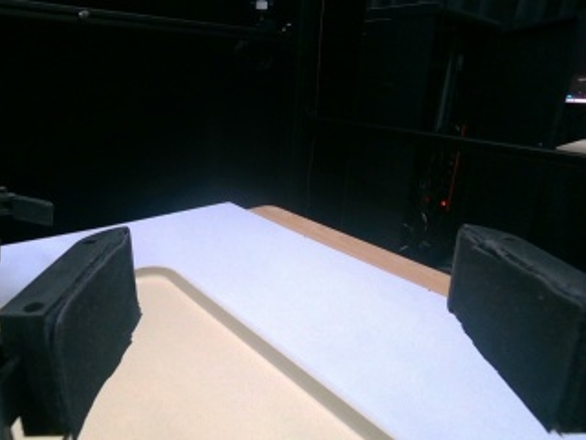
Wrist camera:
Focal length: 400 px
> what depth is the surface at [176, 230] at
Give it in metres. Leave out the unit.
0.595
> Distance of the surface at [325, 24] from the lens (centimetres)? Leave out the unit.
146.1
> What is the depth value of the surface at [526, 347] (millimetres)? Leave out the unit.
80
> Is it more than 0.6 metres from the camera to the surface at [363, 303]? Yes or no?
no
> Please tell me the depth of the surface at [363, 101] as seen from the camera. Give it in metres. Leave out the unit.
1.625
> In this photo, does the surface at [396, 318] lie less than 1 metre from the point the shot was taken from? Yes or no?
yes
